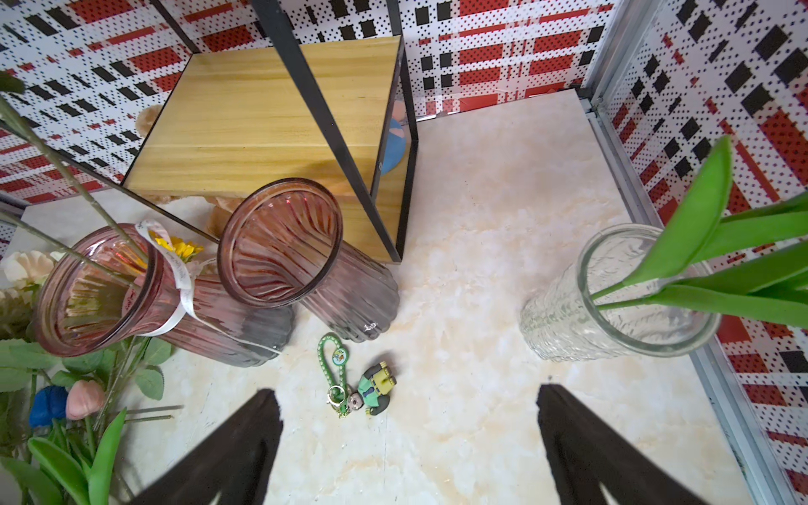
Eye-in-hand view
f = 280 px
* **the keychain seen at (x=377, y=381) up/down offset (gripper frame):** 8 in down
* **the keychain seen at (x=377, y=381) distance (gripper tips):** 11 in
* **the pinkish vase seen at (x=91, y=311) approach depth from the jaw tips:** 5 in
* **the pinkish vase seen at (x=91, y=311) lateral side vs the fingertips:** left
